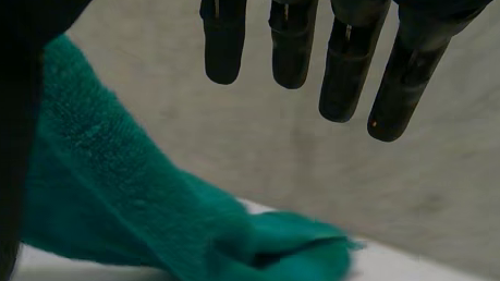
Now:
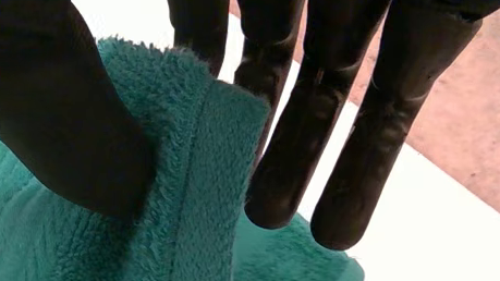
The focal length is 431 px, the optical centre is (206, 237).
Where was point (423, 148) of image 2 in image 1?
out of view
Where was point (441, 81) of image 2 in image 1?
out of view
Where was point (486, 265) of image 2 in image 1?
out of view
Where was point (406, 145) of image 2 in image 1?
out of view
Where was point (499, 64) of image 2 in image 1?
out of view
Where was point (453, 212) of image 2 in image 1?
out of view
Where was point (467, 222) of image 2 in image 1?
out of view
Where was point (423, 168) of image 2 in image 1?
out of view
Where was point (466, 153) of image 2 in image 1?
out of view
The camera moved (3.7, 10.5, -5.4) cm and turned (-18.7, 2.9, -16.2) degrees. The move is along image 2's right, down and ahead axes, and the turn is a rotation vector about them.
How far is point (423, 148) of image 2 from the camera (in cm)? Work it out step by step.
Match in image 1: out of view, so can't triangulate
Estimated depth ~ 58.1 cm
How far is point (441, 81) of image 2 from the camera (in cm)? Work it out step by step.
Match in image 1: out of view, so can't triangulate
Estimated depth ~ 54.1 cm
